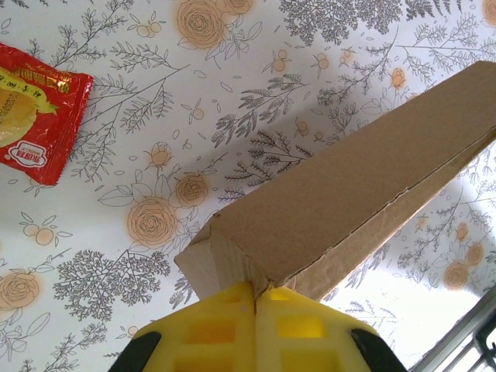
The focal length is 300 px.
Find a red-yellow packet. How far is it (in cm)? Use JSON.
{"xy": [43, 98], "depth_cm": 21.0}
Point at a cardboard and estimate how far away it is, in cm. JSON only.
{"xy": [297, 234], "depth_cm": 9.3}
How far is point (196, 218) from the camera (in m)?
0.260
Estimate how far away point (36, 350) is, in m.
0.226
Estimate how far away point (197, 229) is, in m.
0.261
